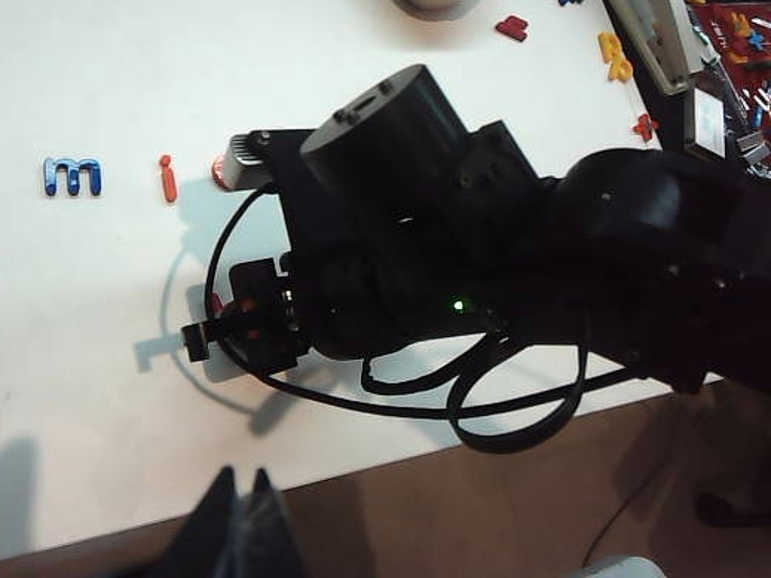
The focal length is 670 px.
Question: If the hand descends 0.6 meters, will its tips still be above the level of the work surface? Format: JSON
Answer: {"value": false}

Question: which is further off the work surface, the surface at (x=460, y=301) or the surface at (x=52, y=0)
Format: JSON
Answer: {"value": "surface at (x=460, y=301)"}

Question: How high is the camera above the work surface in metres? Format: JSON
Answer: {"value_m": 0.424}

